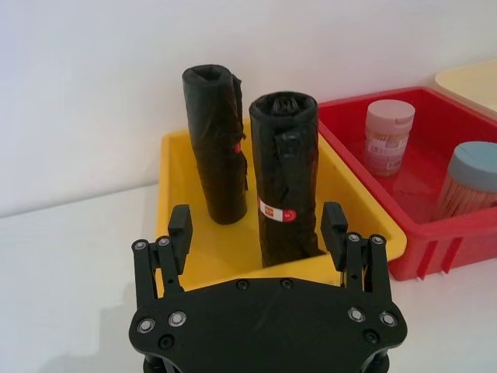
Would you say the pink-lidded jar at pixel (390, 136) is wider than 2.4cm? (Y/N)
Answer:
Y
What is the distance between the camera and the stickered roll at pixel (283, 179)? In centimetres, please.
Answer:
Estimated at 19.1cm.
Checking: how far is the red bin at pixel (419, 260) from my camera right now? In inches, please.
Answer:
That's 9.8in.
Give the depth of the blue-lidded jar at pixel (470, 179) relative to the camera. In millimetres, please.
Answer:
Maybe 252mm.
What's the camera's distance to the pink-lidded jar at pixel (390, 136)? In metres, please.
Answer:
Estimated at 0.340m.
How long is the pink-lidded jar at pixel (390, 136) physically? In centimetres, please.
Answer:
8.9cm.
